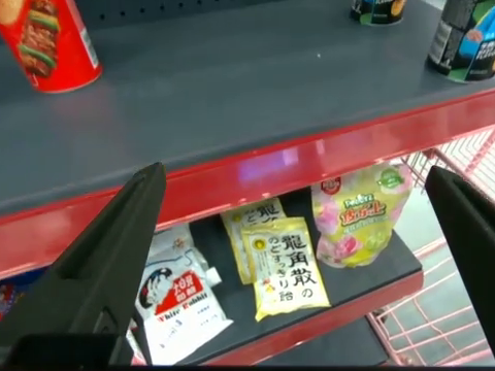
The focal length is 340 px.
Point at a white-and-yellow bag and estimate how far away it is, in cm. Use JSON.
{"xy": [289, 269], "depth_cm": 61.6}
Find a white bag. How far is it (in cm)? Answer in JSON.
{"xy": [175, 299], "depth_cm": 56.4}
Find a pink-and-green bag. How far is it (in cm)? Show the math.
Position in the image: (362, 210)
Endpoints: (314, 219), (401, 211)
Span in the image = sqrt((401 - 314)**2 + (219 - 211)**2) = 87 px
True span ~ 15.6 cm
Distance from the camera = focal length * true span / span in the image = 340 * 15.6 / 87 = 61.0 cm
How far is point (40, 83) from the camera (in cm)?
31.7
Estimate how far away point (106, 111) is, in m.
0.296
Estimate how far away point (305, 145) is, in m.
0.271
